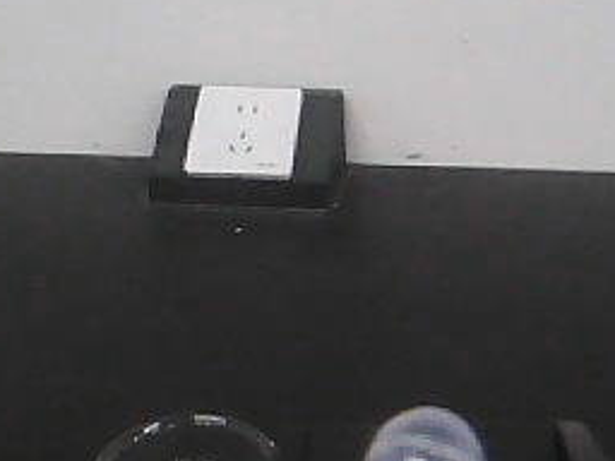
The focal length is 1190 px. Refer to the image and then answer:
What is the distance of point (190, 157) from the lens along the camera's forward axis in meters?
0.947

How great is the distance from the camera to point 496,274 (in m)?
0.814

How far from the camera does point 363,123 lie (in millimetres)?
984

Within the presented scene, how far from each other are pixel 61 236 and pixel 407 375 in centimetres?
31.8

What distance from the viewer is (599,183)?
93.9 cm

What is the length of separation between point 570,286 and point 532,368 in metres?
0.105

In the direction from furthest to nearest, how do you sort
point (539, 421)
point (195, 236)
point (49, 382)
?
1. point (195, 236)
2. point (49, 382)
3. point (539, 421)

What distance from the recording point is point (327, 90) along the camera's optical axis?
97.4 centimetres

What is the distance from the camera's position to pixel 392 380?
2.316ft

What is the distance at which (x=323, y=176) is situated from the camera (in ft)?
3.038

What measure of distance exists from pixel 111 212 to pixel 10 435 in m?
0.283

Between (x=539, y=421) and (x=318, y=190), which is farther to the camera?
(x=318, y=190)

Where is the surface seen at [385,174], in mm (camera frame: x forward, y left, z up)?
(979, -65, 47)

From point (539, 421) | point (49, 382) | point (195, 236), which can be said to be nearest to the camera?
point (539, 421)

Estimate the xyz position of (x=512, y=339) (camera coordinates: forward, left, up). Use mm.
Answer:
(738, -129, -69)

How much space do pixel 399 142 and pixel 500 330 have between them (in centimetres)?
27.7

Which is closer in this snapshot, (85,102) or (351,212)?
(351,212)

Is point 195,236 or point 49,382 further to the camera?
point 195,236

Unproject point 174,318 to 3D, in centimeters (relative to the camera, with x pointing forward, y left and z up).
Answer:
(78.4, 8.5, -5.7)

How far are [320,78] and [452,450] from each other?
877 mm

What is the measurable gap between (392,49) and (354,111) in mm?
65

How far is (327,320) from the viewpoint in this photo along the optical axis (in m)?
0.774

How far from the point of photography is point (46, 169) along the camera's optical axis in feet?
3.318
